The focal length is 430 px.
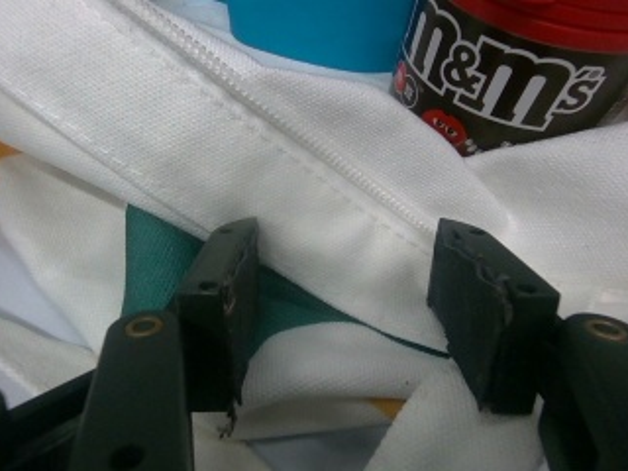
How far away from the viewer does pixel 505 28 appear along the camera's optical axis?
9.3 centimetres

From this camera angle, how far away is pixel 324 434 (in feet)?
0.333

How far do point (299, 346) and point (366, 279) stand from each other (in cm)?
2.3

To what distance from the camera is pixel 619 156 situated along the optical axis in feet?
0.327

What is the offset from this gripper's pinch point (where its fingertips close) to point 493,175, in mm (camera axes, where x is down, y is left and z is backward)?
(-22, -41, -1)

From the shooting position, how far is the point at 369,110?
9.9cm

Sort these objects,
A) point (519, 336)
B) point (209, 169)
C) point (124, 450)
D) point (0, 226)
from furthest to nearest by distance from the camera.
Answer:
point (0, 226) → point (209, 169) → point (519, 336) → point (124, 450)

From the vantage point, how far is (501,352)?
0.225ft

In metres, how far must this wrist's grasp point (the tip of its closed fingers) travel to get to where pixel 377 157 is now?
0.028

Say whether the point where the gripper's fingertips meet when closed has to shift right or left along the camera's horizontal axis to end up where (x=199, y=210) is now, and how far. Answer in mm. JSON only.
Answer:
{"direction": "left", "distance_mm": 32}

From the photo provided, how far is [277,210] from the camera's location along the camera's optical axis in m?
0.101

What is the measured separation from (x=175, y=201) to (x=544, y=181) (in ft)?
0.296

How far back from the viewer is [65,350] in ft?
0.320

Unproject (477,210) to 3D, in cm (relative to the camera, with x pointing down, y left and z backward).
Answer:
(-0.6, -4.2, -11.1)

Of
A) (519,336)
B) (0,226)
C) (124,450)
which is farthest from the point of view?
(0,226)

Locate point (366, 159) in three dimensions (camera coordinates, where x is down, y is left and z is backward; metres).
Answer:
(-0.018, -0.012, -0.103)

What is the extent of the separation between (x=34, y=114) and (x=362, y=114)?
0.073 meters

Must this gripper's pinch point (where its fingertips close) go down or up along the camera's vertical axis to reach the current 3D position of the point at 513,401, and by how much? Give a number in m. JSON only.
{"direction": "down", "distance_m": 0.022}

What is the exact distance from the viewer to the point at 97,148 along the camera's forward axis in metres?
0.091

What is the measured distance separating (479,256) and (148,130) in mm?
72

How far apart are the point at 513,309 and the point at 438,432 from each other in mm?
26

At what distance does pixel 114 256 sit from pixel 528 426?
3.91 inches

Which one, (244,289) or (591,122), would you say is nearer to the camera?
(244,289)

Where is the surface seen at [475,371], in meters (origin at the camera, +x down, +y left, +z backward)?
(0.024, -0.028, -0.075)

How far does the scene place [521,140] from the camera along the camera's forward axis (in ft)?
0.364

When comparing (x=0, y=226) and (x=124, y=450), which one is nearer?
(x=124, y=450)

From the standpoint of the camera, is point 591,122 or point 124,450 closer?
point 124,450
